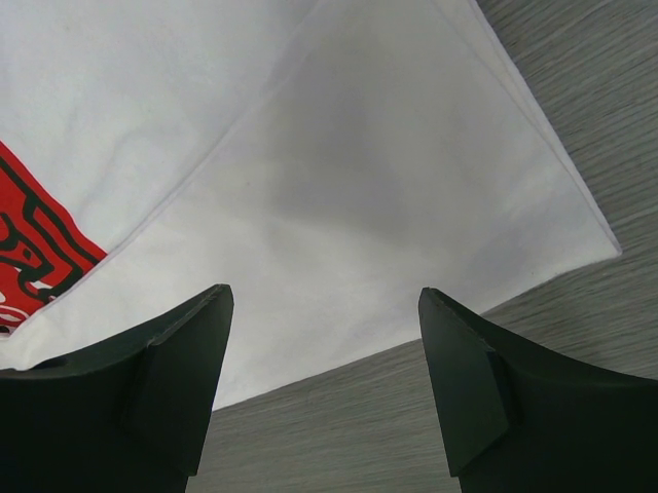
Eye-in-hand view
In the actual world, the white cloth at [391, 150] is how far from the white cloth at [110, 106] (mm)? roughly 129 mm
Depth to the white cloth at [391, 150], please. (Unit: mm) It's 152 mm away.
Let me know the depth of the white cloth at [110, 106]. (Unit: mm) Roughly 182 mm.
